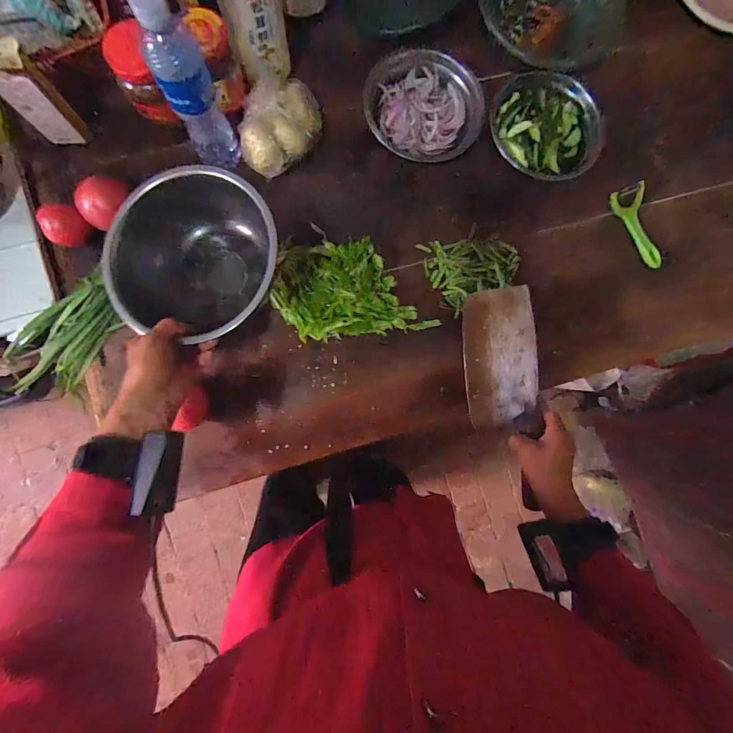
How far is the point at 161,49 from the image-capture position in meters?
0.379

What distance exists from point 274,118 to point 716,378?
117.7cm

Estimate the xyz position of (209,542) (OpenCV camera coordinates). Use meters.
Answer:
(-0.508, 0.570, 1.157)

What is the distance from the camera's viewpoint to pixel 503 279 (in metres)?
0.585

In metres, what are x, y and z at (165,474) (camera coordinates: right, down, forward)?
(-0.176, 0.095, 0.313)

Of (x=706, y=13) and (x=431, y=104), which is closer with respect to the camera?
(x=431, y=104)

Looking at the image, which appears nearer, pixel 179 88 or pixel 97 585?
pixel 97 585

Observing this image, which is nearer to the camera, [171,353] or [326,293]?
[171,353]

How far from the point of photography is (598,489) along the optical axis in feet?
4.136

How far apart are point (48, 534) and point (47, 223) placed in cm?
43.1

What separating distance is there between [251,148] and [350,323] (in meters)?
0.287

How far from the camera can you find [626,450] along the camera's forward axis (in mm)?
1158

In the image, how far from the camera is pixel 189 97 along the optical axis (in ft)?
1.384

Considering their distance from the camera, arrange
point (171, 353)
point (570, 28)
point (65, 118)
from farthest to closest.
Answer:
1. point (570, 28)
2. point (65, 118)
3. point (171, 353)

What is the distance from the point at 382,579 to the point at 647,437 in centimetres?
115.8

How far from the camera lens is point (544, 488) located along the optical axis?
0.434m

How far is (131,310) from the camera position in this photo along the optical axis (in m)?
0.483

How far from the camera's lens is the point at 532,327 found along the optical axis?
48.4 cm

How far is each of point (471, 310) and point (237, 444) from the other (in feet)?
1.331

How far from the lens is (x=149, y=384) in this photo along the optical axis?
1.143 feet

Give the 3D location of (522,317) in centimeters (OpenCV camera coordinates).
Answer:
(21.3, -6.7, 48.9)

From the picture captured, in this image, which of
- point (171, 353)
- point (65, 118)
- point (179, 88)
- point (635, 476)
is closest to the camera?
point (171, 353)

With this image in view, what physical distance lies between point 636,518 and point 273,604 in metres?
1.284
